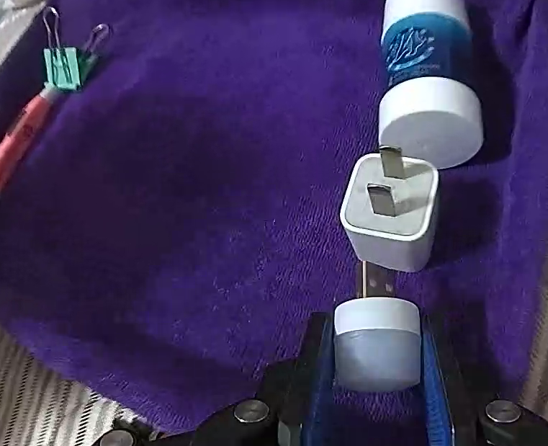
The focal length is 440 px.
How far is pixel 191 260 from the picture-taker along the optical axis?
0.572 ft

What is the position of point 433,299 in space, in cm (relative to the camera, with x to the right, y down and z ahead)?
(5.1, 2.5, 13.6)

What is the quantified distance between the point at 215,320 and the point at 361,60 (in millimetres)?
128

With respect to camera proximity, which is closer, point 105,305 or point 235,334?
point 235,334

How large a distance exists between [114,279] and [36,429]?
0.086 m

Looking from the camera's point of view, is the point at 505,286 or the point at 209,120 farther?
the point at 209,120

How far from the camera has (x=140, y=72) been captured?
0.789ft

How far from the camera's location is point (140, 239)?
0.188m

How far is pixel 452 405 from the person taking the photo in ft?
0.237

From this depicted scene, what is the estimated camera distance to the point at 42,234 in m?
0.212

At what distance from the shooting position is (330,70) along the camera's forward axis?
0.193m

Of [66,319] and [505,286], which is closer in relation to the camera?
[505,286]

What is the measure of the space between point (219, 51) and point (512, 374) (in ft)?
0.670

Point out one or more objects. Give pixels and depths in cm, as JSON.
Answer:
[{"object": "white USB stick", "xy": [376, 336], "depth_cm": 10.5}, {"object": "red pen", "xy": [12, 149], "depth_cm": 24.3}, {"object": "white charger plug", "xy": [390, 221], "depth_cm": 12.4}]

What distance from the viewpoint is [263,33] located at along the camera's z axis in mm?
219

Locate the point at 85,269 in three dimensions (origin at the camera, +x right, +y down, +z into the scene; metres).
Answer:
(-0.088, 0.021, 0.192)

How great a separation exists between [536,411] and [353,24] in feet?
0.611

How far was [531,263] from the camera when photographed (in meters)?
0.101
